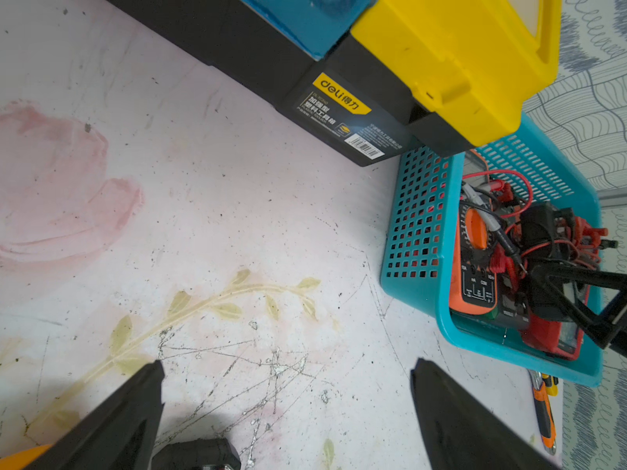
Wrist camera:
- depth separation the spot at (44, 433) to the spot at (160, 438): 1.4 inches
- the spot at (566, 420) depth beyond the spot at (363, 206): 11.7 inches
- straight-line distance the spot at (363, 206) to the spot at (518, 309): 8.6 inches
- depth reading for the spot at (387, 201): 13.9 inches
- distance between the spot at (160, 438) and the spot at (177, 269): 4.9 inches
